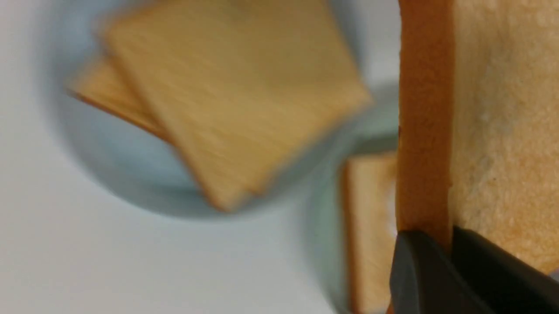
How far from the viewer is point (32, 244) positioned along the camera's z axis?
0.614 ft

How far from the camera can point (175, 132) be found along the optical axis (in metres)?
0.18

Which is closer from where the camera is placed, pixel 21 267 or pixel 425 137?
pixel 425 137

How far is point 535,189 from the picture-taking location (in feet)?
0.48

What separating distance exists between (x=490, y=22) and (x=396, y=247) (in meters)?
0.07

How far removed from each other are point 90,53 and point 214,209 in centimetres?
10.2

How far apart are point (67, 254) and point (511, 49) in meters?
0.21

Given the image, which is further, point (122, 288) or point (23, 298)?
point (122, 288)

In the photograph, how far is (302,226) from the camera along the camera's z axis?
260 millimetres

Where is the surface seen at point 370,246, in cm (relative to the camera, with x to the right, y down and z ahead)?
(6.0, 5.7, 26.6)

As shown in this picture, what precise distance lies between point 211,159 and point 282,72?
6.0cm

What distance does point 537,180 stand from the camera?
145mm

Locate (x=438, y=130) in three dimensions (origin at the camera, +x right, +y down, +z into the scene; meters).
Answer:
(0.041, -0.008, 0.102)

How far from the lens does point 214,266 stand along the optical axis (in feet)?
0.76

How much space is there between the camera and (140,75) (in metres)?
0.17

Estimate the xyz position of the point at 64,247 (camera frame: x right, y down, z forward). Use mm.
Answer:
(-106, 42, 194)

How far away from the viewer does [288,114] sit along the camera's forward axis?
21.3 cm

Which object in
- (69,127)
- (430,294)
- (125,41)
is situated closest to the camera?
(430,294)

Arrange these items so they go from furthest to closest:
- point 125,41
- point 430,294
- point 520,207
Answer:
point 125,41, point 520,207, point 430,294

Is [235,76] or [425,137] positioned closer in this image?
[425,137]

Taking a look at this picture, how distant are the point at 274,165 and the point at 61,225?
0.11 metres

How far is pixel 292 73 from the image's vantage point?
21.2cm

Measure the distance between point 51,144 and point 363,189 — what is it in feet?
0.60
